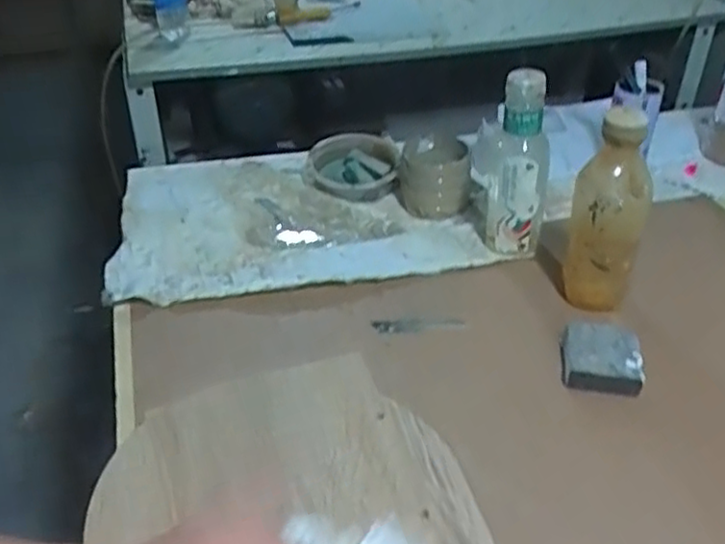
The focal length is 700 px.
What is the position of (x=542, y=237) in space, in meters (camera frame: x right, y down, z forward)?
(0.214, -0.041, 0.833)

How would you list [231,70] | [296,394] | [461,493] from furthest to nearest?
[231,70]
[296,394]
[461,493]

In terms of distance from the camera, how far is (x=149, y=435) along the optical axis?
546mm

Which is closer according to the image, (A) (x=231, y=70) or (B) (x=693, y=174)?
(B) (x=693, y=174)

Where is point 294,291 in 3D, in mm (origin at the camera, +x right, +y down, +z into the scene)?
(-73, 21, 751)

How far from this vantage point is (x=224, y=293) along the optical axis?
0.74 metres

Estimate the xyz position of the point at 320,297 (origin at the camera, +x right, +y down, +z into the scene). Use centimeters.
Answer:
(-4.4, 2.7, 73.9)

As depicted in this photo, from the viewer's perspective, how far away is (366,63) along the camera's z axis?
56.97 inches

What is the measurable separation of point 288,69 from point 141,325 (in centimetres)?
77.4

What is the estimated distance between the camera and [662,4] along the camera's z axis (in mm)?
1621

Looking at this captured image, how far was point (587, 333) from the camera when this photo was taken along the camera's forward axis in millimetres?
668

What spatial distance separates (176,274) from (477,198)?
39.9 cm

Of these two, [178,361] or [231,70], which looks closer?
[178,361]

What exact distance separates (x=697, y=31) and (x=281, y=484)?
154.5cm

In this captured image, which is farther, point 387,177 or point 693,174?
point 693,174

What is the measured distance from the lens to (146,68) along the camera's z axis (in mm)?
1265

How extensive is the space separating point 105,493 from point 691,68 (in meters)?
1.65

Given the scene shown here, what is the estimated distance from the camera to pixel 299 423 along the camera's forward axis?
55.3cm

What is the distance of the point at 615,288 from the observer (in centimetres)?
70.9

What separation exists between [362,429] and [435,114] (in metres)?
1.46

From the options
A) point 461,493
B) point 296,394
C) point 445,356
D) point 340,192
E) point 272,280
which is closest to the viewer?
point 461,493

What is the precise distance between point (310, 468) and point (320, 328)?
0.623 ft

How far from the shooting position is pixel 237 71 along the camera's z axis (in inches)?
51.26
